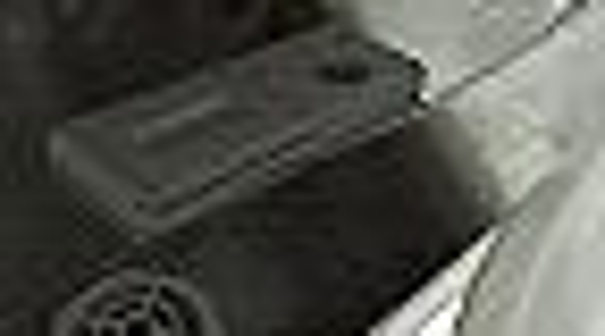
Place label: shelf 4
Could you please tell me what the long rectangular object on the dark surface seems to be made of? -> It seems to be made of dark grey plastic, though the image is blurry.
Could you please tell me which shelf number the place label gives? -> Shelf 4.
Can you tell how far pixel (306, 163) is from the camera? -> 34 cm
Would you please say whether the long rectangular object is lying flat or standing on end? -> It is lying flat on the dark surface.
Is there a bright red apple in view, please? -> No, there isn't.
